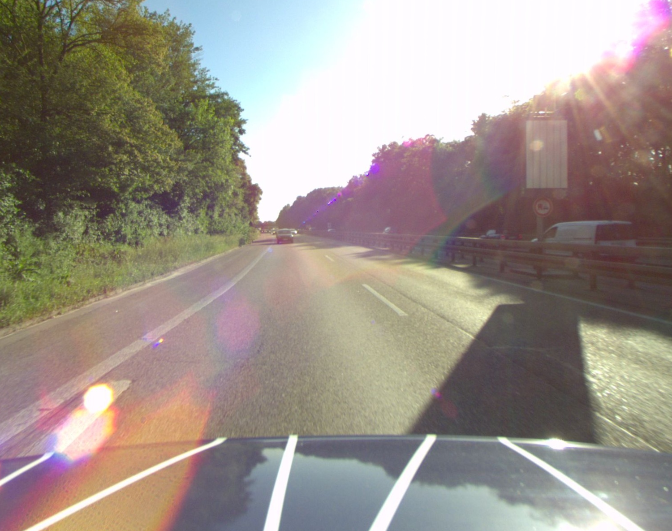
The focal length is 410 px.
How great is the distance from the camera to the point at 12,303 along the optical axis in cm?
713

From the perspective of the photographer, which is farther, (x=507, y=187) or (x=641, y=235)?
(x=507, y=187)

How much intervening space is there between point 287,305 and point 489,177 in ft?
139

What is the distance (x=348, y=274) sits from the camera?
48.5ft

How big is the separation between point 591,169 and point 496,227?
710 inches

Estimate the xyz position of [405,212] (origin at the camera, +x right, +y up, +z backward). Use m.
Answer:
(10.96, 8.85, -67.64)

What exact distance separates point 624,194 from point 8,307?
34194 millimetres

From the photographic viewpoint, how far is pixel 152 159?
1623cm

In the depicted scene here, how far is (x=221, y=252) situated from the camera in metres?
27.7

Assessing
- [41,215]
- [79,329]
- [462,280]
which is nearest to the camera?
[79,329]

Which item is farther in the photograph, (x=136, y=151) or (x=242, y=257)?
(x=242, y=257)

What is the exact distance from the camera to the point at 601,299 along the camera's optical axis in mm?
9549

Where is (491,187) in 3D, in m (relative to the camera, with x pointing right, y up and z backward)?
(14.34, 7.38, -39.54)

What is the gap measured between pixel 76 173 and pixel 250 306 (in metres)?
9.64

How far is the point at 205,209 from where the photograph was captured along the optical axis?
140ft

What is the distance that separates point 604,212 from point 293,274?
26.0 metres

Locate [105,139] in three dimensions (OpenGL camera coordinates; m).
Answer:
(-8.61, 4.65, -14.00)

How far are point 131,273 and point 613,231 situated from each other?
659 inches

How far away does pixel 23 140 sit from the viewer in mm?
12427

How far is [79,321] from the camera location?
771cm

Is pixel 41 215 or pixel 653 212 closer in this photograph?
pixel 41 215

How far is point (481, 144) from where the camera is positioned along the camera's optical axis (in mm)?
50869

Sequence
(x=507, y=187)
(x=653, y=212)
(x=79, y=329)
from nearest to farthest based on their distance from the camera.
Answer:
1. (x=79, y=329)
2. (x=653, y=212)
3. (x=507, y=187)
